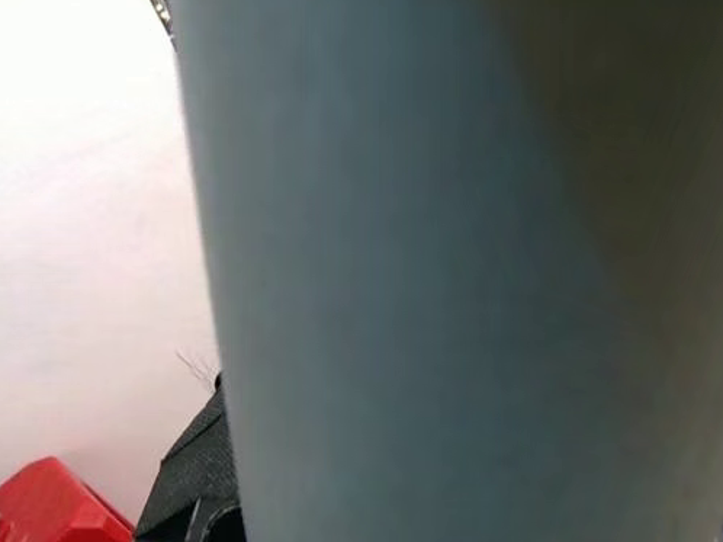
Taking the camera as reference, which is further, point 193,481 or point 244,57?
point 193,481

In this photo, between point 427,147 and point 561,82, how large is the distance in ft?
0.033

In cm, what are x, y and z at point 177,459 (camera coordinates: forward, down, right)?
(7.3, 2.3, -2.2)

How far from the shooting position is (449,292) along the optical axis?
4.6 cm

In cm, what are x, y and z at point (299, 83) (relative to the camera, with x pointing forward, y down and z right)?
(4.4, -1.4, -0.5)

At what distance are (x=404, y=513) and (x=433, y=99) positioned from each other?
0.123 ft

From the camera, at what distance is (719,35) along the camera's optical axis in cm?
4.0

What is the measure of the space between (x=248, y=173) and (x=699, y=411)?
0.045 metres

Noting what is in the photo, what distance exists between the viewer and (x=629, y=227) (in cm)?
4.4

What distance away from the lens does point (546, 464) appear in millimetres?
52

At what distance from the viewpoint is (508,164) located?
0.042m

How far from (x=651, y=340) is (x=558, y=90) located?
2.2 centimetres

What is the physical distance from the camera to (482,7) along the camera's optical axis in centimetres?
4.0

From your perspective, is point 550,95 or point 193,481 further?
point 193,481

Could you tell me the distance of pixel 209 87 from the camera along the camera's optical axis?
5.0 centimetres

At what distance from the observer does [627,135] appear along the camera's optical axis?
1.62 inches

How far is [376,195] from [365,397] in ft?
0.060

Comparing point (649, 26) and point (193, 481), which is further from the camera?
point (193, 481)

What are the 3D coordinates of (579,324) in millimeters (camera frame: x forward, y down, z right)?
(47, 4, 17)

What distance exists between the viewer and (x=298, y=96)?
1.76 inches
